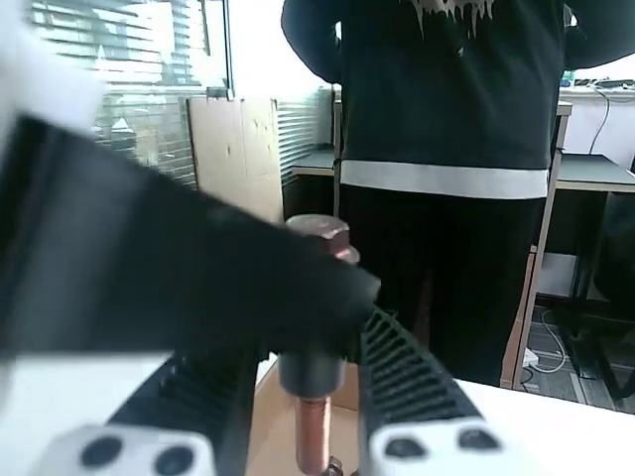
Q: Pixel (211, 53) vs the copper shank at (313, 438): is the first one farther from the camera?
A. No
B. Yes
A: B
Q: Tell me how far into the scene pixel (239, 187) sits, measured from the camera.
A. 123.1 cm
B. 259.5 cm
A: A
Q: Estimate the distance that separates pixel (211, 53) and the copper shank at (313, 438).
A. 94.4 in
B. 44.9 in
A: B
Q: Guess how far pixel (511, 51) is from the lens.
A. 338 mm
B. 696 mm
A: B
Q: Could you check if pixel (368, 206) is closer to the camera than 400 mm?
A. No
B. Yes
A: A
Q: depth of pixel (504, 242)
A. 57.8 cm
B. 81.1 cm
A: B
